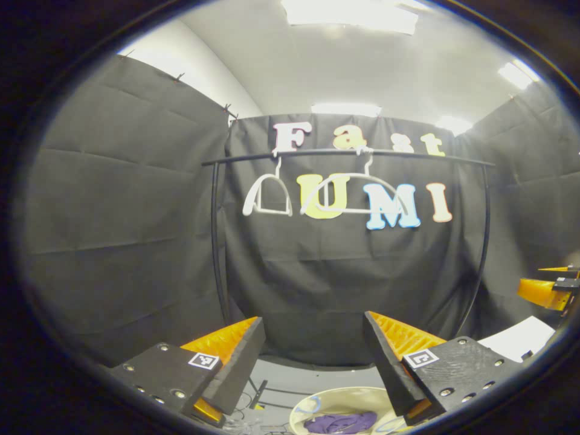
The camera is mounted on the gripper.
From the lens, pixel <410, 226> is about 0.9 m away.
Of pixel <239, 163> and pixel <432, 104>, the one nearer the lens is pixel <239, 163>.
The camera is separated from pixel <344, 116> by 1.2 m.
Of the pair pixel <439, 211> and pixel <234, 163>, the one farther out is pixel <234, 163>.
